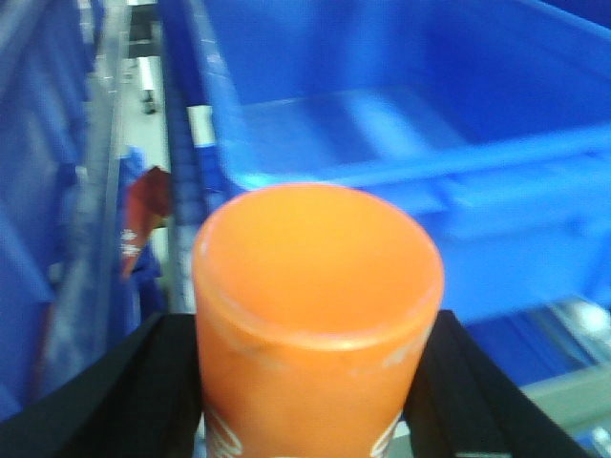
[INFO] the orange cup at (315, 305) depth from viewpoint: 7.8 centimetres.
[INFO] closest between the spot at pixel (373, 225) and the spot at pixel (189, 140): The spot at pixel (373, 225).
[INFO] the blue bin at (401, 144) z distance from camera: 55.1 centimetres.
[INFO] farther one between the spot at pixel (110, 316) and the spot at pixel (200, 172): The spot at pixel (200, 172).
[INFO] distance from camera to the spot at pixel (211, 252): 8.5 centimetres.
[INFO] depth of the spot at pixel (322, 298): 7.9 centimetres.
